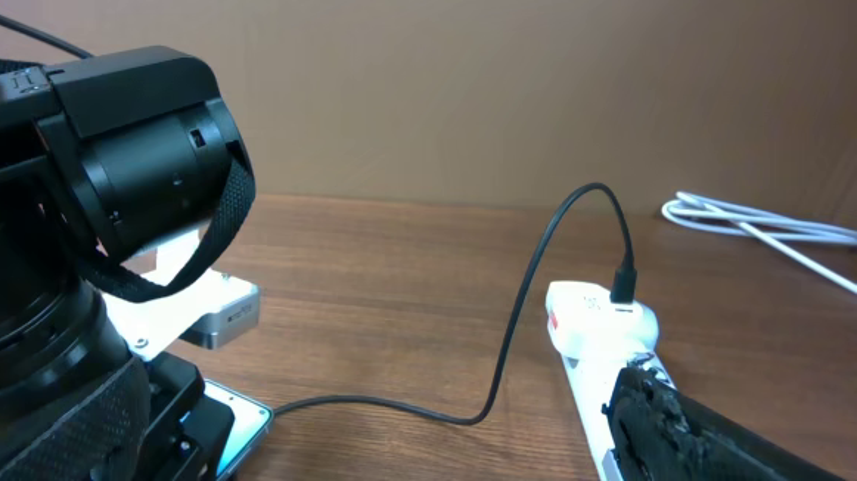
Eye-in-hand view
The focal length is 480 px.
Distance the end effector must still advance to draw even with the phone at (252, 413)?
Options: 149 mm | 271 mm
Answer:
149 mm
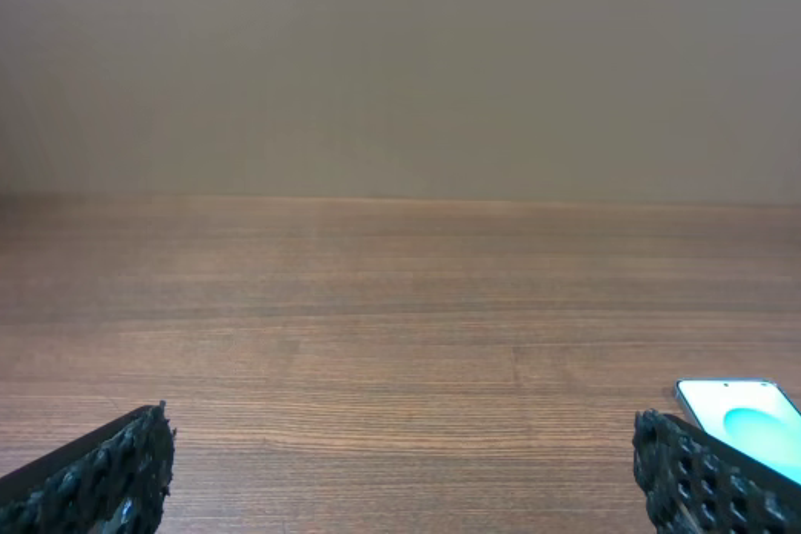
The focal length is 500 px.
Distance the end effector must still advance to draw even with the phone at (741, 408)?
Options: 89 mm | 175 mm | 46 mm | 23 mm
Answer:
175 mm
